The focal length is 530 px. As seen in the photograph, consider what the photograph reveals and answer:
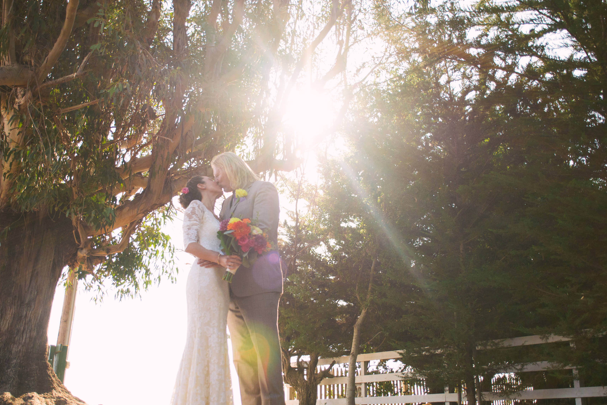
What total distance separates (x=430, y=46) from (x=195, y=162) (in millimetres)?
5355

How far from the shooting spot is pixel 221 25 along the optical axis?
8665mm

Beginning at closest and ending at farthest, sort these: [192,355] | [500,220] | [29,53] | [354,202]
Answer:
[192,355] → [29,53] → [500,220] → [354,202]

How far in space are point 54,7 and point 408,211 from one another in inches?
262

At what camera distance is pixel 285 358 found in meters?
12.8

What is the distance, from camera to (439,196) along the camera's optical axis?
31.6 feet

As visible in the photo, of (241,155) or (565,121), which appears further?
(241,155)

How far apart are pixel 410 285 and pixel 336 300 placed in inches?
90.6

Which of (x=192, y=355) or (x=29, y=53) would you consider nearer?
(x=192, y=355)

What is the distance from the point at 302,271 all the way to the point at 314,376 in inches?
101

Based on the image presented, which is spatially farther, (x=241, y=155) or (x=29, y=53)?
(x=241, y=155)

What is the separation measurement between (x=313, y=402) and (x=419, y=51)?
26.4 ft

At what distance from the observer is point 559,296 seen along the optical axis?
7329 millimetres

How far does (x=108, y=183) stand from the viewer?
7.58 metres

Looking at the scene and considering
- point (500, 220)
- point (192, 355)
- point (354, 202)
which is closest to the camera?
point (192, 355)

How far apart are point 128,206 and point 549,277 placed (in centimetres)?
644

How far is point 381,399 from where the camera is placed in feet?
35.8

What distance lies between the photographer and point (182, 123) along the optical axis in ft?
25.2

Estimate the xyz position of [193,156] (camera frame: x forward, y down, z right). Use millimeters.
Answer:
(8578, -725, -1776)

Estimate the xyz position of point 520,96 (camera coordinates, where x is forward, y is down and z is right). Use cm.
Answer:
(940, -179, 369)

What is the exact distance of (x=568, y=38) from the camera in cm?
874

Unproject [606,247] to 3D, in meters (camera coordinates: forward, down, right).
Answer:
(7.19, 0.61, 4.00)

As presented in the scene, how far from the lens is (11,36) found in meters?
6.70
